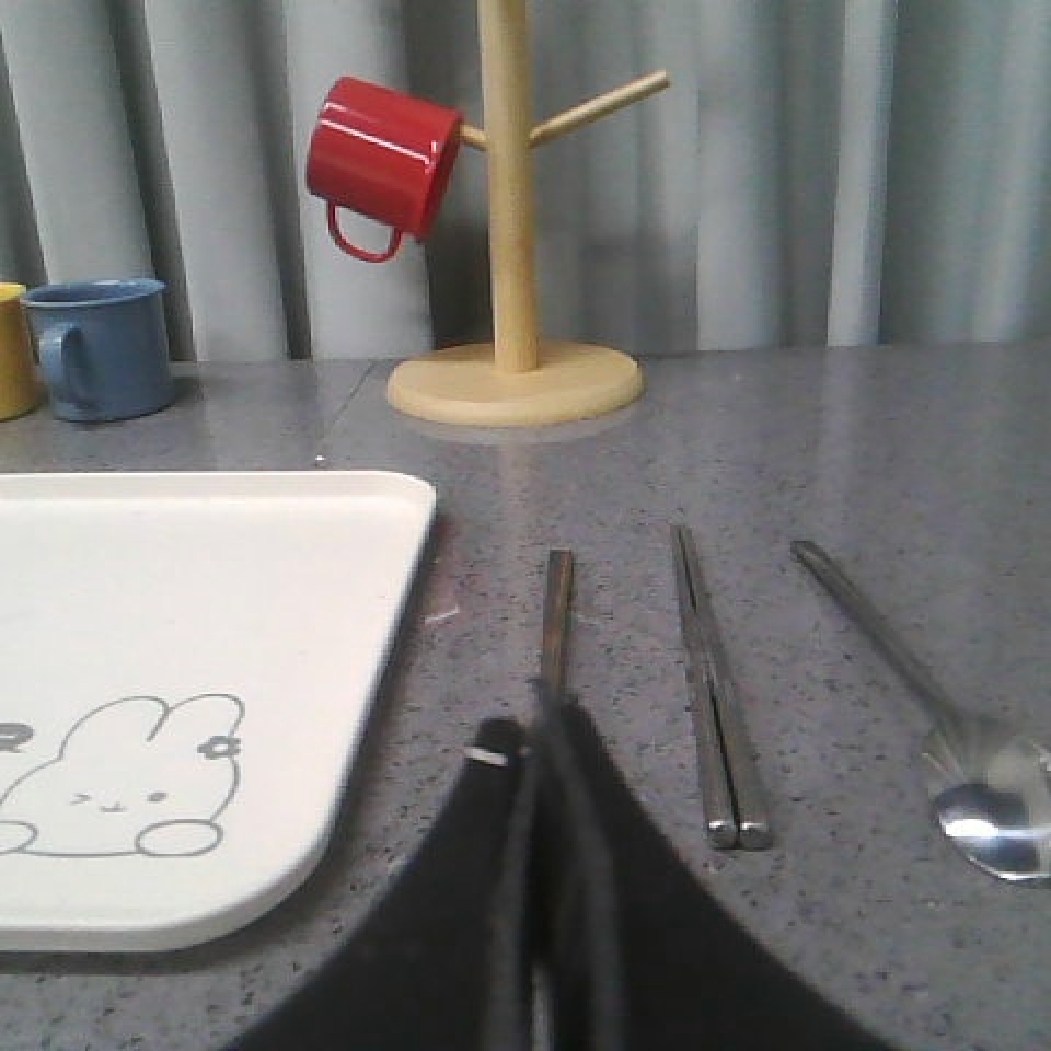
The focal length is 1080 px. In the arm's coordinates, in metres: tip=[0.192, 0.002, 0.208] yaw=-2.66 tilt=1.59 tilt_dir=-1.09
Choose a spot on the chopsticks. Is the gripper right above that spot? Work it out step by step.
Chopsticks: at (712, 699)
Where the gripper would land: below the picture
Error right in the picture ≈ 0.046 m
Error up in the picture ≈ 0.173 m
Picture right, in the arm's axes = (cos(yaw), sin(yaw)) = (cos(-2.66), sin(-2.66)) = (-0.886, -0.463)
Picture up, in the arm's axes = (-sin(yaw), cos(yaw)) = (0.463, -0.886)
Move = error right · picture right + error up · picture up = 0.046 · (-0.886, -0.463) + 0.173 · (0.463, -0.886) = (0.039, -0.175) m
Goal = tip + move = (0.192, 0.002) + (0.039, -0.175) = (0.231, -0.173) m
Distance to move = √(0.039² + (-0.175)²) = 0.179 m
Lined up (within 0.02 m)? 0.179 ≥ 0.02, so no
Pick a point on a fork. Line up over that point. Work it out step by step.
Fork: at (555, 603)
Where the gripper would land: below the picture
Error right in the picture ≈ 0.003 m
Error up in the picture ≈ 0.235 m
Picture right, in the arm's axes = (cos(yaw), sin(yaw)) = (cos(-2.66), sin(-2.66)) = (-0.886, -0.463)
Picture up, in the arm's axes = (-sin(yaw), cos(yaw)) = (0.463, -0.886)
Move = error right · picture right + error up · picture up = 0.003 · (-0.886, -0.463) + 0.235 · (0.463, -0.886) = (0.106, -0.210) m
Goal = tip + move = (0.192, 0.002) + (0.106, -0.210) = (0.298, -0.208) m
Distance to move = √(0.106² + (-0.210)²) = 0.235 m
Lined up before the move (within 0.02 m)? 0.235 ≥ 0.02, so no
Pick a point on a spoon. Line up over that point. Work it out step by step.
Spoon: at (966, 756)
Where the gripper would land: below the picture
Error right in the picture ≈ 0.107 m
Error up in the picture ≈ 0.144 m
Picture right, in the arm's axes = (cos(yaw), sin(yaw)) = (cos(-2.66), sin(-2.66)) = (-0.886, -0.463)
Picture up, in the arm's axes = (-sin(yaw), cos(yaw)) = (0.463, -0.886)
Move = error right · picture right + error up · picture up = 0.107 · (-0.886, -0.463) + 0.144 · (0.463, -0.886) = (-0.028, -0.177) m
Goal = tip + move = (0.192, 0.002) + (-0.028, -0.177) = (0.164, -0.175) m
Distance to move = √((-0.028)² + (-0.177)²) = 0.179 m
Lined up before the move (within 0.02 m)? 0.179 ≥ 0.02, so no
